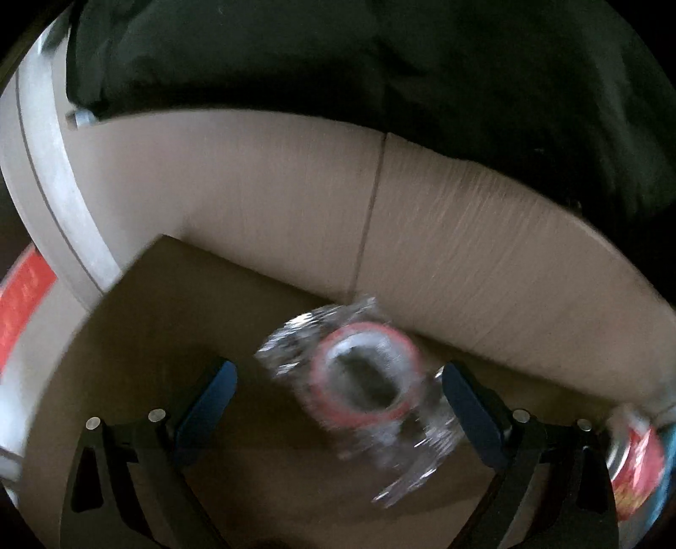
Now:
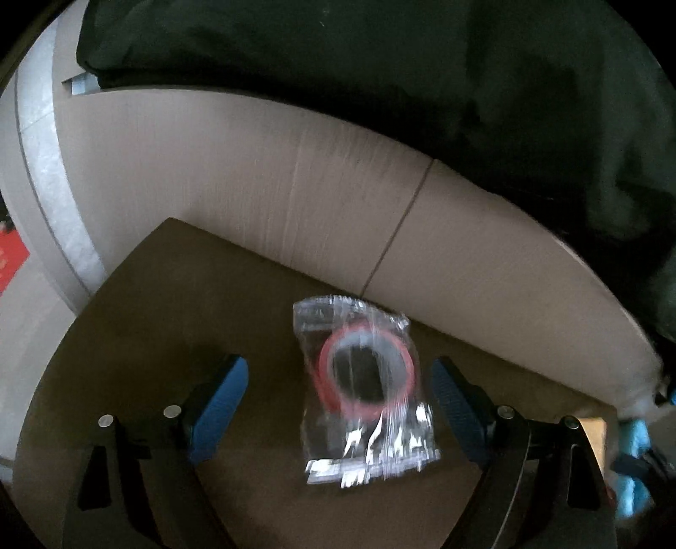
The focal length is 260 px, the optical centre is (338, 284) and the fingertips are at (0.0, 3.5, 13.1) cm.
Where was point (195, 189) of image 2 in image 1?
[182, 205]
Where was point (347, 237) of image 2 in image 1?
[320, 238]
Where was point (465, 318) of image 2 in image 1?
[471, 323]
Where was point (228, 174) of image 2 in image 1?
[204, 187]
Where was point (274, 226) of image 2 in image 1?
[253, 235]
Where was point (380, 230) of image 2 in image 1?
[350, 226]
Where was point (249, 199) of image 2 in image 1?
[228, 210]
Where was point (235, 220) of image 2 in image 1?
[220, 233]
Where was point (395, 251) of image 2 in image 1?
[372, 247]
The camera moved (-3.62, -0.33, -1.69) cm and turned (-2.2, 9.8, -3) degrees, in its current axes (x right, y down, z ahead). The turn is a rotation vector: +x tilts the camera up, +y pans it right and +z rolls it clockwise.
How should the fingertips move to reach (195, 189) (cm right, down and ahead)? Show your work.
Match in image 1: (182, 205)
Lens distortion: too large to triangulate
Estimated depth: about 15.6 cm
Right of the camera: about -10.2 cm
Down from the camera: about -6.8 cm
Offset = (right, down, depth) - fingertips = (-10.2, -6.8, 15.6) - (0.0, 3.5, 13.1) = (-10.2, -10.3, 2.5) cm
Between the fingers? no
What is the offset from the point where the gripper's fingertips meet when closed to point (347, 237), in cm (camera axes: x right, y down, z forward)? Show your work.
Match in image 1: (320, 238)
Lens distortion: small
Corrected for the turn = (320, 238) rotated by (2.2, -9.8, 3) degrees = (277, 224)
Disparity in x = 277 - 347 = -70 px
Pixels from centre = 277 - 338 = -61 px
Depth = (focal length * move right - pixels from centre * move ahead) / disparity = (260 * (-3.62) - (-61) * (-1.69)) / (-70) = (-941.2 - 103.09) / (-70) = -1044.29 / (-70) = 14.9 cm
Right of the camera = (x - centre x) * depth / focal length = (347 - 338) * 14.9 / 260 = 0.5 cm
Down from the camera = (y - centre y) * depth / focal length = (237 - 284) * 14.9 / 260 = -2.7 cm
Offset = (right, down, depth) - fingertips = (0.5, -2.7, 14.9) - (0.0, 3.5, 13.1) = (0.5, -6.2, 1.8) cm
Between the fingers? no
